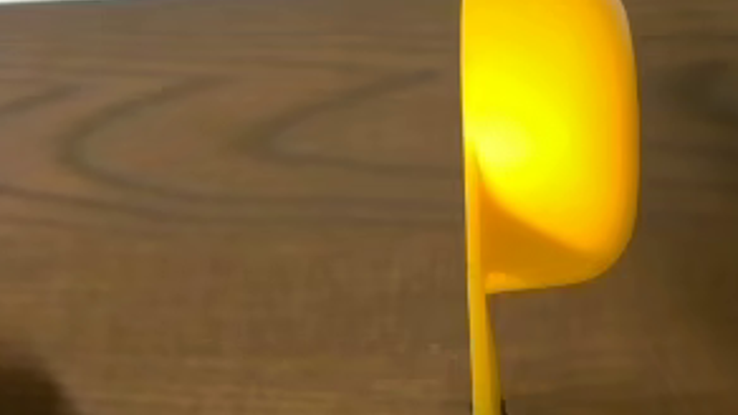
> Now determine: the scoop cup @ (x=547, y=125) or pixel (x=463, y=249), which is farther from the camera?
pixel (x=463, y=249)
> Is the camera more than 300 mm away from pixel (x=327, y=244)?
yes
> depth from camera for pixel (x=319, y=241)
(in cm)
41.0 cm
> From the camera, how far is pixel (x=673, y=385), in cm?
33.6 cm
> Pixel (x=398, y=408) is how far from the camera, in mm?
360 mm
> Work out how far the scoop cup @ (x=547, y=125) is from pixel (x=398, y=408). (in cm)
27.6 cm
